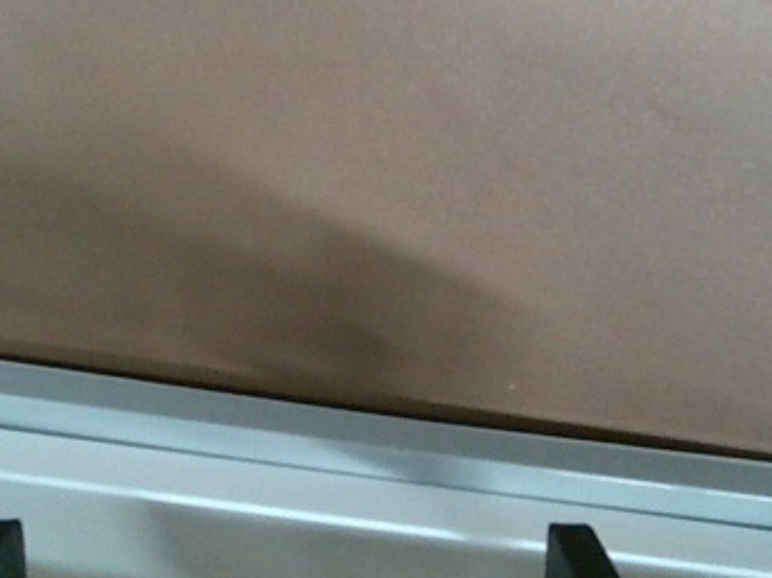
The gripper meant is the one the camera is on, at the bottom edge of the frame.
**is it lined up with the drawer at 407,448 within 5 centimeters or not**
Yes

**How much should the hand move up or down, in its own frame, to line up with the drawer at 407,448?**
Up: 0.021 meters

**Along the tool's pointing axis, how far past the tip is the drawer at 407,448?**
0.009 meters

